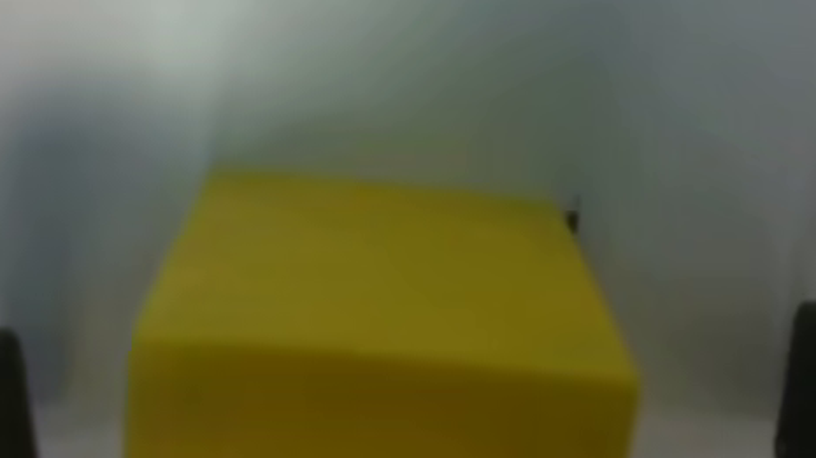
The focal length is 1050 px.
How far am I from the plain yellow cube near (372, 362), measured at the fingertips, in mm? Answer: 34 mm
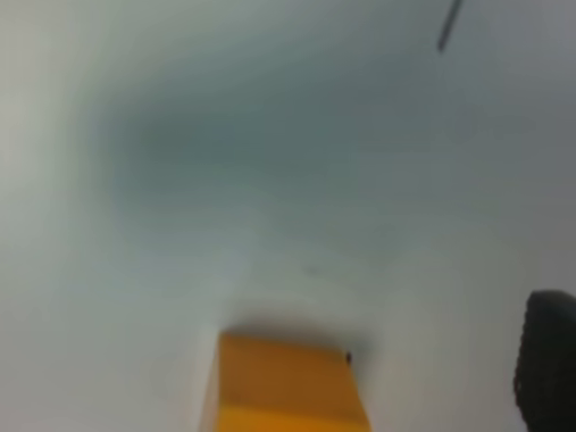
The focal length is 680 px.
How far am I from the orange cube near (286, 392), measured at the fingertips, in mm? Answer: 78 mm
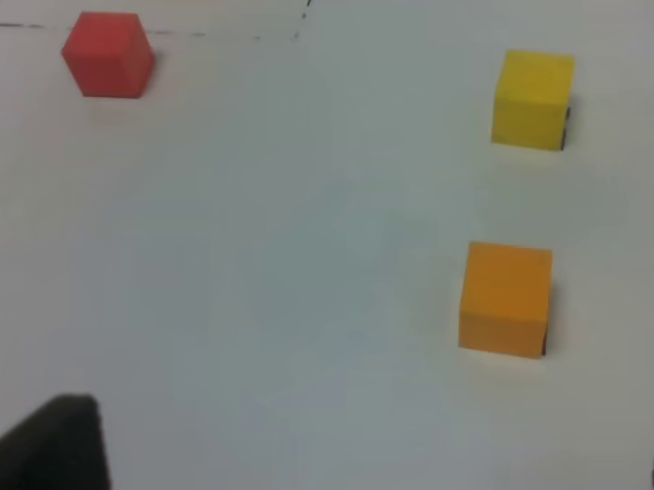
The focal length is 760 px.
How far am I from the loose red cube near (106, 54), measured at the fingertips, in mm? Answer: 392 mm
